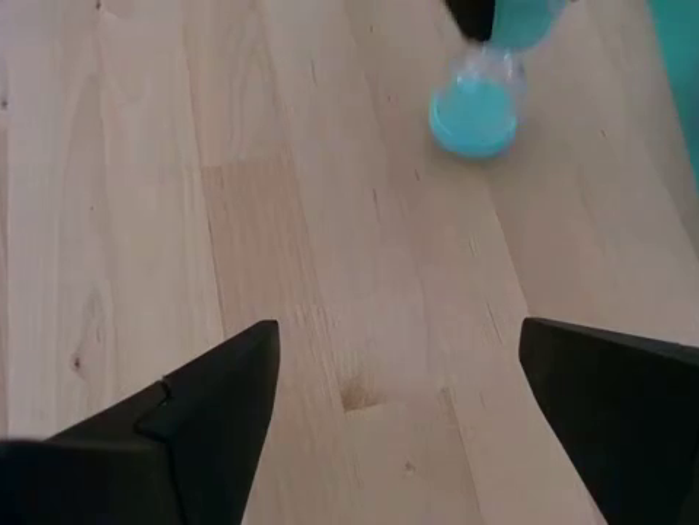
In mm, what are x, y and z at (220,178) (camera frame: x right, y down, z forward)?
(-65, -42, 240)

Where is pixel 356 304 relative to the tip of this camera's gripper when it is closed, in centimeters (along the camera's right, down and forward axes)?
(-1.0, 0.1, 11.3)

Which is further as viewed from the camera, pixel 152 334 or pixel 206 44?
pixel 206 44

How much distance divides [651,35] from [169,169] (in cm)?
28.4

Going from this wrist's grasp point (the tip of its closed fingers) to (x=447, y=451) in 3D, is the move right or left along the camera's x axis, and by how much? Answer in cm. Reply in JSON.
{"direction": "right", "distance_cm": 2.9}

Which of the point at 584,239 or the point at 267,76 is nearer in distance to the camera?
the point at 584,239

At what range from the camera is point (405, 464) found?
7.95 inches

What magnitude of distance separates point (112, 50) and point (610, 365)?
28.8cm

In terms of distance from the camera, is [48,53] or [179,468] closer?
[179,468]

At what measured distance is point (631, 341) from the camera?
81 millimetres

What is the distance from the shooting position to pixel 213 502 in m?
0.07

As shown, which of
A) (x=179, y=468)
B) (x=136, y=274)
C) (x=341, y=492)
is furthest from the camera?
(x=136, y=274)

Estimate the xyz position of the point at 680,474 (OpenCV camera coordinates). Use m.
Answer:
(0.044, 0.028, 0.061)

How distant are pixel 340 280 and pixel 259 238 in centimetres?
4.4

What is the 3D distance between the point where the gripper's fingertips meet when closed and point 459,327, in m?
0.12

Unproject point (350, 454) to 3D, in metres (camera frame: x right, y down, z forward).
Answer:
(0.000, 0.082, 0.203)

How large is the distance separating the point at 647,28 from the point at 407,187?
0.594 ft

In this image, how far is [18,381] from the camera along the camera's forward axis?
0.21m

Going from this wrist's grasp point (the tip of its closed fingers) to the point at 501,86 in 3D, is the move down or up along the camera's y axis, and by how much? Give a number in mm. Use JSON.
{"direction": "up", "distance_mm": 100}

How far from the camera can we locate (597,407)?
7.8 cm

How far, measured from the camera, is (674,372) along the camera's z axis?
6.7 centimetres

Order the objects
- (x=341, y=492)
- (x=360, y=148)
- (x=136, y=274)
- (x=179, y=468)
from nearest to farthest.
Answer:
1. (x=179, y=468)
2. (x=341, y=492)
3. (x=136, y=274)
4. (x=360, y=148)

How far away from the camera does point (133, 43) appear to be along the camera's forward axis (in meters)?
0.26

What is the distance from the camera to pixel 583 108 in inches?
10.07

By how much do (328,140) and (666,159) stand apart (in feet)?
0.59

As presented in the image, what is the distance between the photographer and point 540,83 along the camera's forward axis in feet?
0.85

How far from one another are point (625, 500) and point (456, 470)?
0.14 metres
